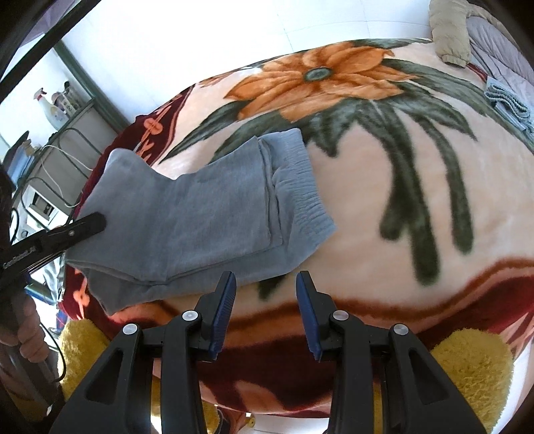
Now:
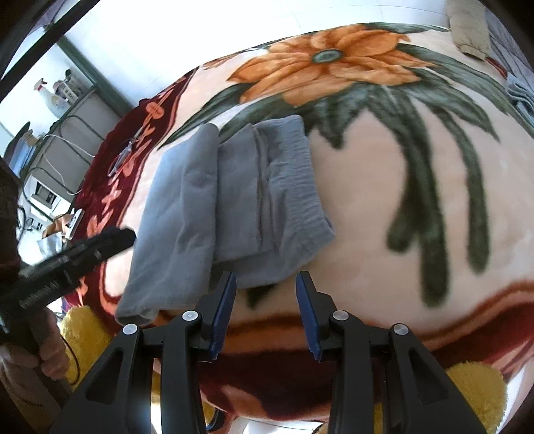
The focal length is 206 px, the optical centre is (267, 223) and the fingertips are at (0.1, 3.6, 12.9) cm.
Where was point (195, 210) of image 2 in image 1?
[206, 214]
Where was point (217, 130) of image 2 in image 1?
[219, 144]
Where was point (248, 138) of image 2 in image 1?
[253, 149]
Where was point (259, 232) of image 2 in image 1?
[269, 229]
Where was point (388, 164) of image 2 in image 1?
[377, 167]
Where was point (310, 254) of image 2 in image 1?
[316, 245]
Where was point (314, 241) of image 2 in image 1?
[319, 233]
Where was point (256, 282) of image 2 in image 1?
[268, 274]
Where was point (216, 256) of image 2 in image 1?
[229, 254]
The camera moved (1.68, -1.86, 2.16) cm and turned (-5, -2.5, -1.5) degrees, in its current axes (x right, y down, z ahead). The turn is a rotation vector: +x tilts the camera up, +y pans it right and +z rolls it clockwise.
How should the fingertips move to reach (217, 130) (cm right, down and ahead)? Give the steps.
In image 1: (219, 144)
Lens distortion: too large to triangulate
Depth by eye ~ 22.5 cm
Right of the camera ~ -6.1 cm
Down from the camera ~ -11.3 cm
From the fingertips = (right, down, depth) - fingertips = (-6.1, -11.3, 22.5) - (0.1, 3.6, 12.9) = (-6.2, -14.9, 9.6) cm
Between the fingers? no
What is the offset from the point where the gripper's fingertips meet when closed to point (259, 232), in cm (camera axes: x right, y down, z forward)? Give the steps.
In image 1: (269, 229)
Lens distortion: small
With the camera's turn undone = (269, 229) rotated by (5, 2.5, 1.5) degrees = (278, 211)
Parallax in y = 211 - 232 = -21 px
Pixels from centre = 211 - 223 = -12 px
Depth = (focal length * move down - pixels from centre * move ahead) / parallax = (206 * (-1.86) - (-12) * 2.16) / (-21) = (-383.16 - (-25.92)) / (-21) = -357.24 / (-21) = 17.0 cm
Right of the camera = (x - centre x) * depth / focal length = (259 - 267) * 17.0 / 206 = -0.7 cm
Down from the camera = (y - centre y) * depth / focal length = (232 - 223) * 17.0 / 206 = 0.7 cm
From the fingertips = (right, down, depth) - fingertips = (-0.7, 0.7, 17.0) - (0.1, 3.6, 12.9) = (-0.8, -2.9, 4.1) cm
Between the fingers? no
